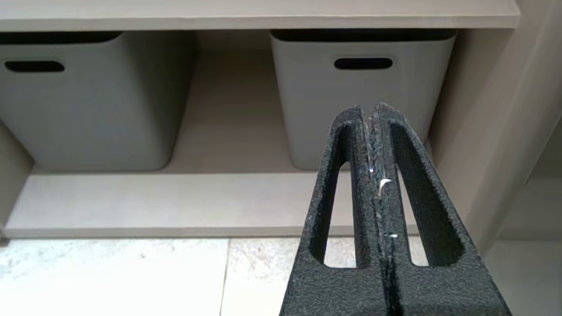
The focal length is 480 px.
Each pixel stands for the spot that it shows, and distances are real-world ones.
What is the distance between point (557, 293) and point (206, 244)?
549 mm

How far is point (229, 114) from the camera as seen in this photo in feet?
3.08

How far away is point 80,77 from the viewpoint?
67.8 centimetres

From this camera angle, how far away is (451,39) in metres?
0.60

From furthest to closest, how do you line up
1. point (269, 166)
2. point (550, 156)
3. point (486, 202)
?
point (269, 166), point (486, 202), point (550, 156)

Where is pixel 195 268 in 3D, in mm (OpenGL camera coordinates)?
(-133, -173, -789)

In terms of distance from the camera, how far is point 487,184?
0.60 m

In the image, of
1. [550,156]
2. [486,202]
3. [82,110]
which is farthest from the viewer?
[82,110]

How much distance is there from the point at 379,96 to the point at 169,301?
0.44m

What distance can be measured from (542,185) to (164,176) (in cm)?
62.2

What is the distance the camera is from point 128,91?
2.313 ft

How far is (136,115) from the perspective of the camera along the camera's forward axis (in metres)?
0.75

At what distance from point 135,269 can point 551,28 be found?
0.68 metres

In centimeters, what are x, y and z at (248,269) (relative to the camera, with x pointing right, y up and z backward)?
(-5.0, -17.6, -78.2)

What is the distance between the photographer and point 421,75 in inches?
25.43

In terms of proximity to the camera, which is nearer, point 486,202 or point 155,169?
point 486,202

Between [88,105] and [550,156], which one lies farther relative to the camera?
[88,105]

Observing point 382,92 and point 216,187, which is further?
point 216,187

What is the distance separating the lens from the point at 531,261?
45.7cm

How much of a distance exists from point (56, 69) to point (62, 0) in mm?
193

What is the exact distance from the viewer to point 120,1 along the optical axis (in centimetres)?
50.5

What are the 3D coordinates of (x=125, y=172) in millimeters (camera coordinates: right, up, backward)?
(-267, -23, -868)

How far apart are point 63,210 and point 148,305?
0.726 ft
